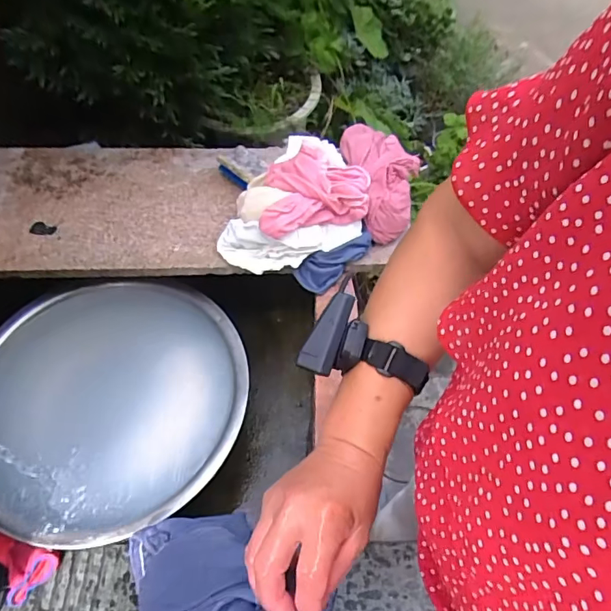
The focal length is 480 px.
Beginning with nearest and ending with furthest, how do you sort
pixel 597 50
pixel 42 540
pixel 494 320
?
pixel 597 50
pixel 494 320
pixel 42 540

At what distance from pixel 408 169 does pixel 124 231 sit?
18.91 inches

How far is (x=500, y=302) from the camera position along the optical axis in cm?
28.1

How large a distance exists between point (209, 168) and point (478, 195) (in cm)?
65.9

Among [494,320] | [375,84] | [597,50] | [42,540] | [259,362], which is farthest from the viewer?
[375,84]

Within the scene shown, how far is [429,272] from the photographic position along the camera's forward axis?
39.6cm

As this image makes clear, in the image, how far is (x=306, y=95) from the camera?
1179 millimetres

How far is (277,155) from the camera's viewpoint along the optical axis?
915 millimetres

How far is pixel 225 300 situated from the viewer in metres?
0.963

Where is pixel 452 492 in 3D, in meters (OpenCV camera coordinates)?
(0.094, 0.120, 0.299)

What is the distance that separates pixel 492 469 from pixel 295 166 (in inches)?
23.43

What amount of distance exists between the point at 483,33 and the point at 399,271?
1.934 m

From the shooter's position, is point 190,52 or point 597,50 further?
point 190,52

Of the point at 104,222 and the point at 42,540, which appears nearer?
the point at 42,540

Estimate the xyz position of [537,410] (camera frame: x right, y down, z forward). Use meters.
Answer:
(0.109, 0.050, 0.221)

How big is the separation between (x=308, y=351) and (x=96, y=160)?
0.718 metres

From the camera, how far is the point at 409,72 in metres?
1.895

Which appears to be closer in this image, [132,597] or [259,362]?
[132,597]

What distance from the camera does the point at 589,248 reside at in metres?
0.216

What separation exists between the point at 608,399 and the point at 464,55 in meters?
2.029

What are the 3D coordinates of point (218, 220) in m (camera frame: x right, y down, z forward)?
(-0.149, -0.143, 0.834)

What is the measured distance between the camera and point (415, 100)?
1.832 metres

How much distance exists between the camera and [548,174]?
0.903ft
